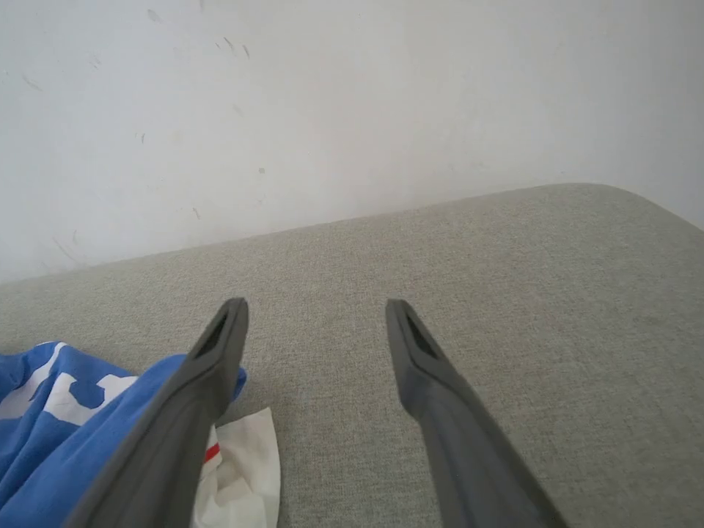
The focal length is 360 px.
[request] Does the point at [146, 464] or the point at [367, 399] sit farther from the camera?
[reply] point at [367, 399]
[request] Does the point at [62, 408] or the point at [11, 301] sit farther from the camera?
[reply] point at [11, 301]
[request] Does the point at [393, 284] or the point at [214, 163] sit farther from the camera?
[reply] point at [214, 163]
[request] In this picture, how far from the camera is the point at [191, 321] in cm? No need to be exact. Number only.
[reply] 30
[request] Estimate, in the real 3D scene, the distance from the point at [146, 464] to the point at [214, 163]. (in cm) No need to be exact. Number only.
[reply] 52
